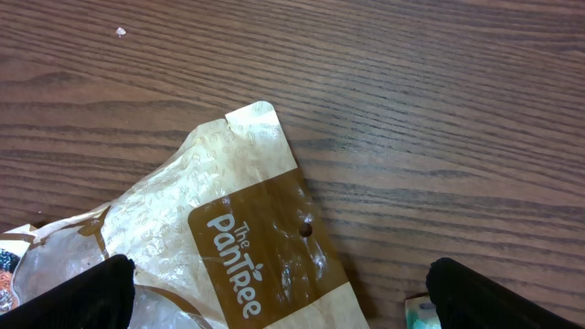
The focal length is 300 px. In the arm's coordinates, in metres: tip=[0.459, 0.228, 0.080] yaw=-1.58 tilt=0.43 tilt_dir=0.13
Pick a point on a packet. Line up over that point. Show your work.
Packet: pixel (214, 224)
Going straight down, the gripper lands at: (298, 227)
Error right in the image ~ -0.043 m
Error up in the image ~ 0.003 m
Image right, in the arm's axes = (cos(yaw), sin(yaw)) = (cos(-1.58), sin(-1.58)) = (-0.009, -1.000)
Image up, in the arm's axes = (-sin(yaw), cos(yaw)) = (1.000, -0.009)
Move = error right * image right + error up * image up = -0.043 * (-0.009, -1.000) + 0.003 * (1.000, -0.009) = (0.003, 0.043) m
New position = tip + move = (0.459, 0.228) + (0.003, 0.043) = (0.462, 0.271) m
Length of the move = sqrt(0.003**2 + 0.043**2) = 0.043 m
Lined up before moving (within 0.02 m)? 0.043 >= 0.02, so no
